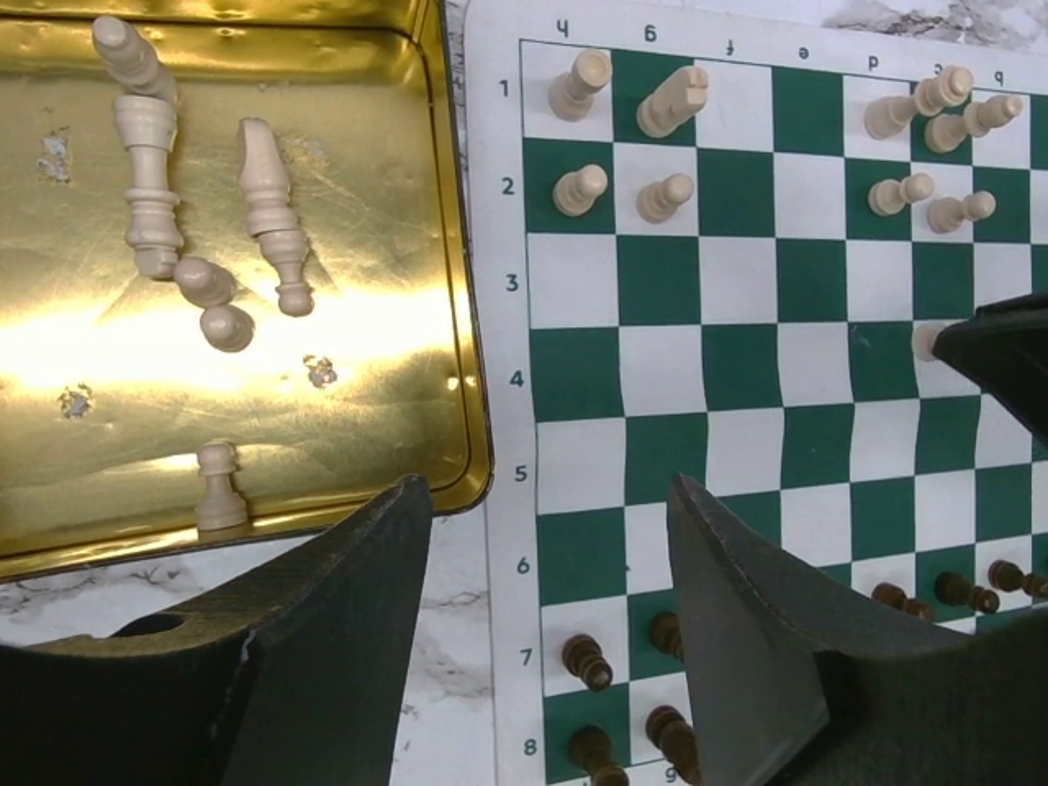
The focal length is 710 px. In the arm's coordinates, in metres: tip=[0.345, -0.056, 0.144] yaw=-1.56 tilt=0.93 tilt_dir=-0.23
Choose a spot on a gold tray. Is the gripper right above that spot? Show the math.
Gold tray: pixel (31, 490)
Spot straight below the gripper: (470, 462)
Offset right in the picture ≈ -0.138 m
Offset up in the picture ≈ -0.008 m
Picture right, in the arm's axes = (cos(yaw), sin(yaw)) = (cos(-1.56), sin(-1.56)) = (0.011, -1.000)
Picture up, in the arm's axes = (-sin(yaw), cos(yaw)) = (1.000, 0.011)
Move = offset right × picture right + offset up × picture up = -0.138 × (0.011, -1.000) + (-0.008) × (1.000, 0.011) = (-0.010, 0.138) m
Goal = tip + move = (0.345, -0.056) + (-0.010, 0.138) = (0.335, 0.082) m
Distance to move = √((-0.010)² + 0.138²) = 0.138 m
Lined up (within 0.02 m)? 0.138 ≥ 0.02, so no
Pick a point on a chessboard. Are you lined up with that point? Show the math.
Chessboard: pixel (698, 336)
Spot straight below the gripper: (470, 462)
Offset right in the picture ≈ 0.100 m
Offset up in the picture ≈ 0.050 m
Picture right, in the arm's axes = (cos(yaw), sin(yaw)) = (cos(-1.56), sin(-1.56)) = (0.011, -1.000)
Picture up, in the arm's axes = (-sin(yaw), cos(yaw)) = (1.000, 0.011)
Move = offset right × picture right + offset up × picture up = 0.100 × (0.011, -1.000) + 0.050 × (1.000, 0.011) = (0.051, -0.099) m
Goal = tip + move = (0.345, -0.056) + (0.051, -0.099) = (0.396, -0.155) m
Distance to move = √(0.051² + (-0.099)²) = 0.111 m
Lined up (within 0.02 m)? 0.111 ≥ 0.02, so no
